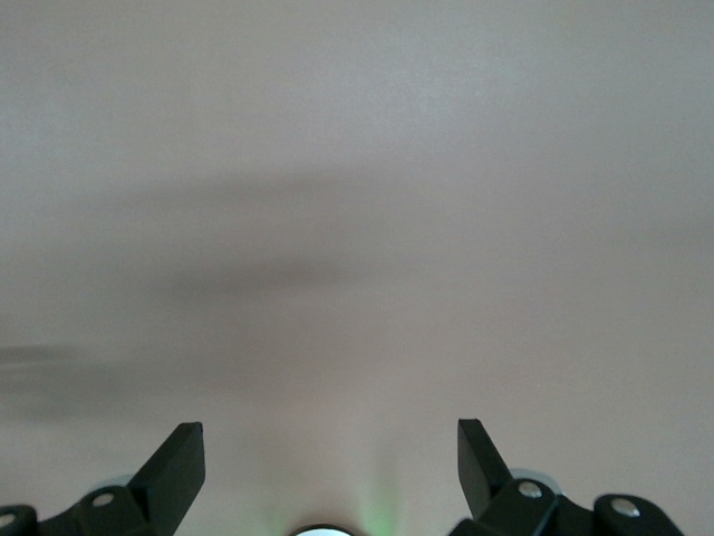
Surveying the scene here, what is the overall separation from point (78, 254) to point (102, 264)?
3.1cm

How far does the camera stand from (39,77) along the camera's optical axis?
482 mm

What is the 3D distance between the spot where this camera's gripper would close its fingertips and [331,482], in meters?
0.570

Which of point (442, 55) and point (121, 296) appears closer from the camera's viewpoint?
point (442, 55)

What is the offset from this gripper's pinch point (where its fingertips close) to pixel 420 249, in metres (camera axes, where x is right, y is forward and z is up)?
(0.088, 0.392, 0.086)

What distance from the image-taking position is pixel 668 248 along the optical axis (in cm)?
56.4

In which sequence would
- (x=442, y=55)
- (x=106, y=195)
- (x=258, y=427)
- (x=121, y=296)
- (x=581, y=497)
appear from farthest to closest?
(x=581, y=497) → (x=258, y=427) → (x=121, y=296) → (x=106, y=195) → (x=442, y=55)

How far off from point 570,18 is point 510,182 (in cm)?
18.9

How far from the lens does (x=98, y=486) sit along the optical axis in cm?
65.5

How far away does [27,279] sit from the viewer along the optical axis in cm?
55.3

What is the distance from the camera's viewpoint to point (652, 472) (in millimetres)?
675

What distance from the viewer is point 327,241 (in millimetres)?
549

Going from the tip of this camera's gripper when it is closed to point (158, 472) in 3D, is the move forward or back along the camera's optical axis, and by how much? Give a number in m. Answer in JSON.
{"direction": "back", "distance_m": 0.047}

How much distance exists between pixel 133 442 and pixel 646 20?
2.827 ft

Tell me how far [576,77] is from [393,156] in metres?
0.230

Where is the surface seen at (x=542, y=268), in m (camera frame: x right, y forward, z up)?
(0.241, 0.568, 0.002)

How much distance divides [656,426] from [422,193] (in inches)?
20.14

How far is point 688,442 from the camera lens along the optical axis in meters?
0.659

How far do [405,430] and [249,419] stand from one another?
0.754 feet

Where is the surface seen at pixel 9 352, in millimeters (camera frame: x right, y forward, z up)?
(-478, 583, -113)

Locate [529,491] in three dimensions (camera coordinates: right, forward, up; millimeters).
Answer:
(40, 101, -53)

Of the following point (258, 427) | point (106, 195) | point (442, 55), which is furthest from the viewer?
point (258, 427)

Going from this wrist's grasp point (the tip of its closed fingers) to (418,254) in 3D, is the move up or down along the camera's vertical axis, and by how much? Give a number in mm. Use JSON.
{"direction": "up", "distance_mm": 80}

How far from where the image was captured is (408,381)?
0.614m

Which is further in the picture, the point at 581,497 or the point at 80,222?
the point at 581,497

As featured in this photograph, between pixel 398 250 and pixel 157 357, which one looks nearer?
pixel 398 250

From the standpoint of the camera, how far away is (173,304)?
1.867ft
